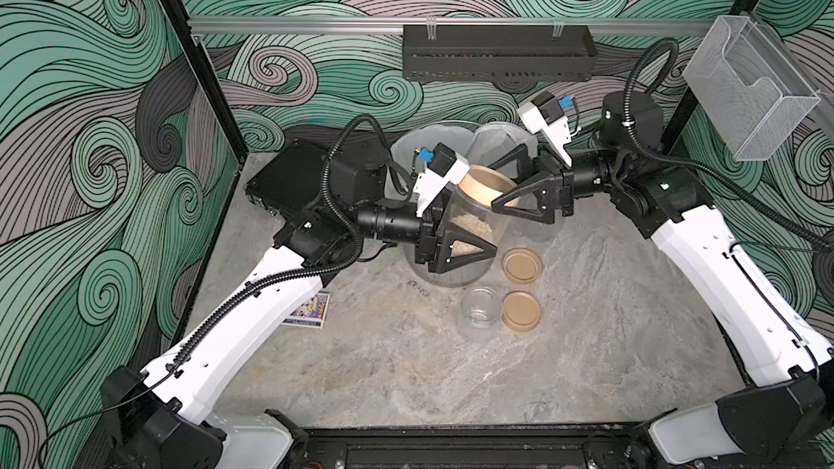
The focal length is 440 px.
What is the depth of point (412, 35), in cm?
96.3
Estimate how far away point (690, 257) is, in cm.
47.8
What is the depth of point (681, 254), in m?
0.488
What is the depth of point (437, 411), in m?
0.811
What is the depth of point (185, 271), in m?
1.005
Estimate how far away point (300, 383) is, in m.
0.844
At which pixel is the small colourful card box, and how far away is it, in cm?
(313, 314), 91.1 cm
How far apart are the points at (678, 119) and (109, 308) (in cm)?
133.3
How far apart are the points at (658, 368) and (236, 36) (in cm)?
114.2
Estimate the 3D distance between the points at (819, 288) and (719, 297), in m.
0.506
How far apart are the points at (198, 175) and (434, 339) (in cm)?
68.3
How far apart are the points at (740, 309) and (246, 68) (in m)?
1.077
